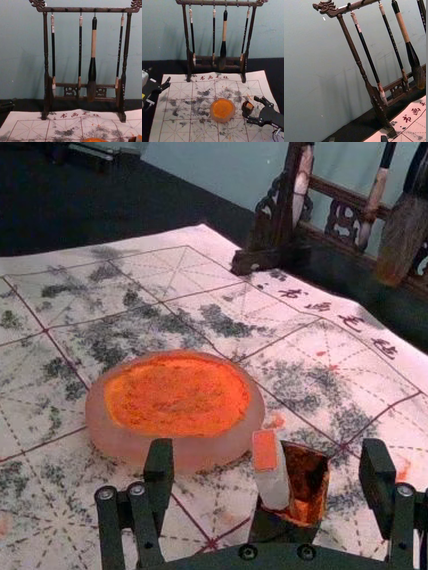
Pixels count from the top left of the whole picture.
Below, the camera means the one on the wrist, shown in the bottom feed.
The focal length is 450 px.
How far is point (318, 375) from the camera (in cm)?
32.1
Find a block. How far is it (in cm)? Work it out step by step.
Location: (270, 472)
Opposite edges: (252, 473), (286, 467)
Size in the image = √((286 - 252)² + (473 - 467)²) = 35 px
Real size ≈ 1.1 cm
Distance from the camera = focal length × real size / size in the image = 450 × 1.1 / 35 = 14.1 cm
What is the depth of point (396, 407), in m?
0.293
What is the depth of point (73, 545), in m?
0.196
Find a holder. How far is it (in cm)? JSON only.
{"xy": [311, 484], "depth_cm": 21.2}
